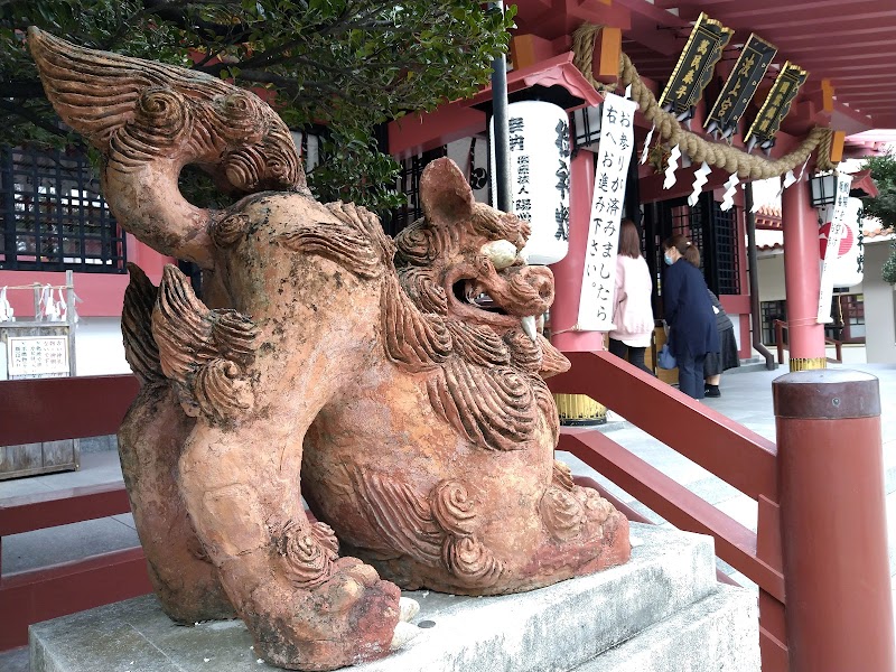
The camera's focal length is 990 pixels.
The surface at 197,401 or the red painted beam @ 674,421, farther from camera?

The red painted beam @ 674,421

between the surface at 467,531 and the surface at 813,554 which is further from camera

The surface at 813,554

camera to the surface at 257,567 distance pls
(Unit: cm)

259 centimeters

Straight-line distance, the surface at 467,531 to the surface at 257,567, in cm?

59 centimeters

